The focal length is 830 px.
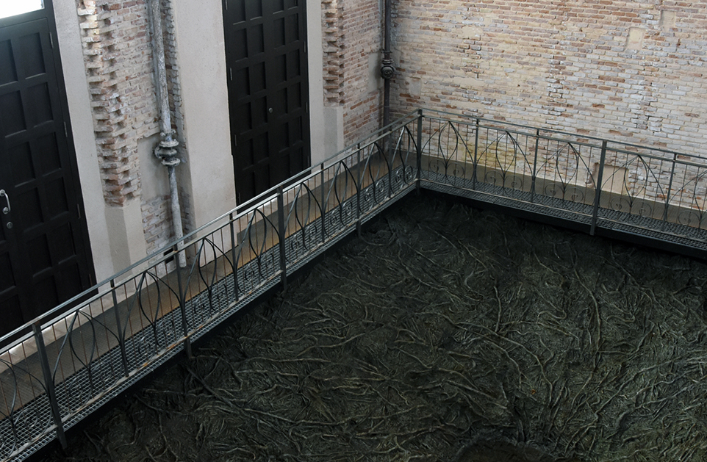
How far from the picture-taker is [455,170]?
9.47 meters

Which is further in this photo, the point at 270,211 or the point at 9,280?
the point at 270,211

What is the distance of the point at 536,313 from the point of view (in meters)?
7.81

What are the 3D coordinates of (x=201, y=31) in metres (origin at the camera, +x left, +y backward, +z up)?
(1.46, -7.99, 1.90)

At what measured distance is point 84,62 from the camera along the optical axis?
7.14 metres

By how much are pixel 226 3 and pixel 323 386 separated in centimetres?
407

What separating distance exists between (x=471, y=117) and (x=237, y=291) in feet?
14.6

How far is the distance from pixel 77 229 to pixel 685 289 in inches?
224

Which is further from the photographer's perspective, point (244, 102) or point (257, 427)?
point (244, 102)

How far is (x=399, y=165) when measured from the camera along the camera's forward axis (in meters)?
10.5

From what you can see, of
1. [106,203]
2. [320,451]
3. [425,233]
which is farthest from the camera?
[425,233]

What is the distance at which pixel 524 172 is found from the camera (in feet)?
34.1

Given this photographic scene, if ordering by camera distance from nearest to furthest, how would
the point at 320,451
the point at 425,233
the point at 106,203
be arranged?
the point at 320,451
the point at 106,203
the point at 425,233

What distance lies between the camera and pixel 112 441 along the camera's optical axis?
595 centimetres

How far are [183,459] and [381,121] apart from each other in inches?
253

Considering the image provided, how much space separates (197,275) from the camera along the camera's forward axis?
8183 mm

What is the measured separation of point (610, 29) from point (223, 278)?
5161 mm

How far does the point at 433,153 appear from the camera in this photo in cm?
1124

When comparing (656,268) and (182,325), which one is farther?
(656,268)

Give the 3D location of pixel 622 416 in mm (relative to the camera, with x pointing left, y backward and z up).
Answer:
(-2144, -6629, -1480)

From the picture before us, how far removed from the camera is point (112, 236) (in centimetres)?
775

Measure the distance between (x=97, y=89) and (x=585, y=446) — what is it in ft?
16.4

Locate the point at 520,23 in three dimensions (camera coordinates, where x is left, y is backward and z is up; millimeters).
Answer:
(-1955, -9889, 2422)
